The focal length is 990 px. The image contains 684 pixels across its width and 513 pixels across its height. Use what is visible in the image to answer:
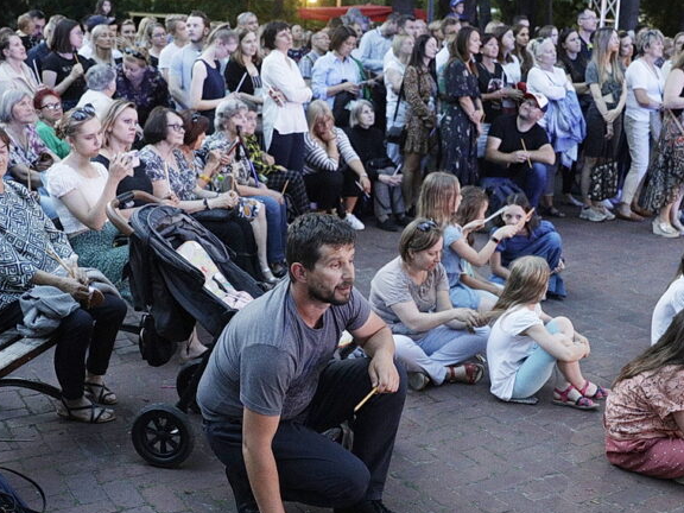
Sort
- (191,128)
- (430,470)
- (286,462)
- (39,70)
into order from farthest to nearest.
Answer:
(39,70), (191,128), (430,470), (286,462)

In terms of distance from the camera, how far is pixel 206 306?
4.97 m

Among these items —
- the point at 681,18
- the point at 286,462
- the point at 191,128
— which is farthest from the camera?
the point at 681,18

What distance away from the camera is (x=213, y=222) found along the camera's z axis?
6.73 meters

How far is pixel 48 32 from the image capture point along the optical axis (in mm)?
9740

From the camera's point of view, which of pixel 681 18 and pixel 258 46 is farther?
pixel 681 18

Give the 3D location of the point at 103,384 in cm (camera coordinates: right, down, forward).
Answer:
(-132, 71, 543)

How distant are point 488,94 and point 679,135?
6.62 feet

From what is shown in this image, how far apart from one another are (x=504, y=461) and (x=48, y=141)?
437 cm

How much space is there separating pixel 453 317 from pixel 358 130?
4.56 m

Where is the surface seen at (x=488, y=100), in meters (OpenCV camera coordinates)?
(1.46, -1.56, 9.88)

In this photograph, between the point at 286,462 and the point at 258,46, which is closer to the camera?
the point at 286,462

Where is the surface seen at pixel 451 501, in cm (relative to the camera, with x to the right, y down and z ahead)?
(49, 109, 435)

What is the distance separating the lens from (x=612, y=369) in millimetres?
6139

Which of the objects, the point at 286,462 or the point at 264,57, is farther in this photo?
the point at 264,57

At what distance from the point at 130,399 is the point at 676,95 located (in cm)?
685

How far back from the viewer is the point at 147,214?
17.0 feet

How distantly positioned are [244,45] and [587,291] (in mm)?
4090

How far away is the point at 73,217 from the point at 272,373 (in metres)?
2.85

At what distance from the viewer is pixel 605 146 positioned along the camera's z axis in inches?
419

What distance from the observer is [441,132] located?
966 centimetres

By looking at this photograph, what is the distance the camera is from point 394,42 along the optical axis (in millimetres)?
10421

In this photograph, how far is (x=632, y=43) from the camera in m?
10.9
